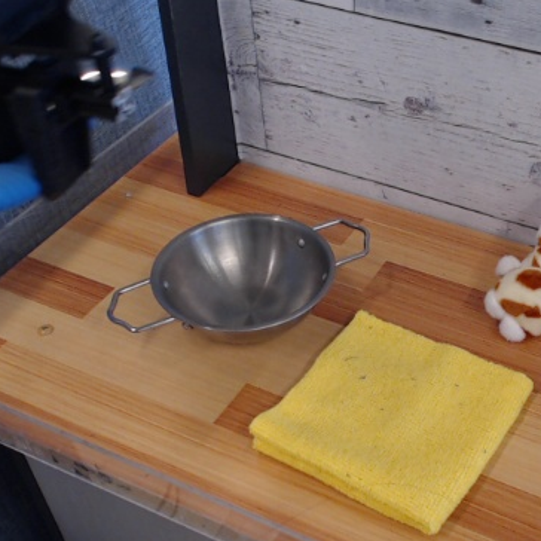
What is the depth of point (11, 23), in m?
0.320
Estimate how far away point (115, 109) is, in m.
0.332
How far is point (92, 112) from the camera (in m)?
0.337
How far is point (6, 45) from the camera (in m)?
0.320
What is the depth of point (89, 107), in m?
0.336
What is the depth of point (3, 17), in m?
0.316
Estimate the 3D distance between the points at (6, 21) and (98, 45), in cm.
3.3
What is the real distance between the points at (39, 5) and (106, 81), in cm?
4.0
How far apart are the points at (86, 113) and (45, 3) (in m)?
0.043
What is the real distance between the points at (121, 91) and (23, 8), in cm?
4.4
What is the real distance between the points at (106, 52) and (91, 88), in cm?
2.1
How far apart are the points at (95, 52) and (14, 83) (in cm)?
4.5
